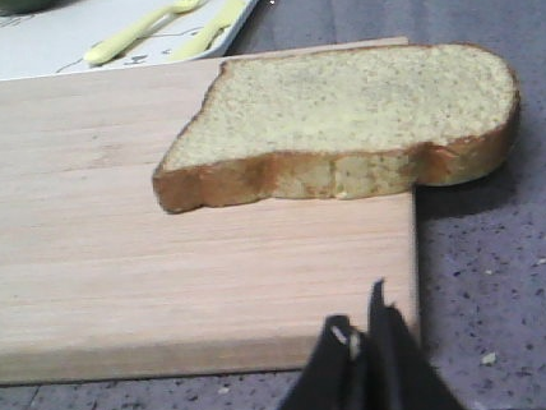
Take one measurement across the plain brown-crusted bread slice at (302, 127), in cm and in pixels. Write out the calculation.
True size ≈ 13.9 cm
Endpoints: (177, 137), (517, 110)
Size in pixels = √((517 − 177)² + (137 − 110)²) = 341 px
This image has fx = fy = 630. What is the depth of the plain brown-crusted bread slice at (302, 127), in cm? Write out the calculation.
Depth = focal length × true size / size in pixels = 630 × 13.9 / 341 = 25.7 cm
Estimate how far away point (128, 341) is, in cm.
19.0
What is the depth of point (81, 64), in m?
0.461
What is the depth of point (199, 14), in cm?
53.0
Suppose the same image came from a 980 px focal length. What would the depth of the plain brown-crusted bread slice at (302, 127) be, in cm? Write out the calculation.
Depth = focal length × true size / size in pixels = 980 × 13.9 / 341 = 39.9 cm
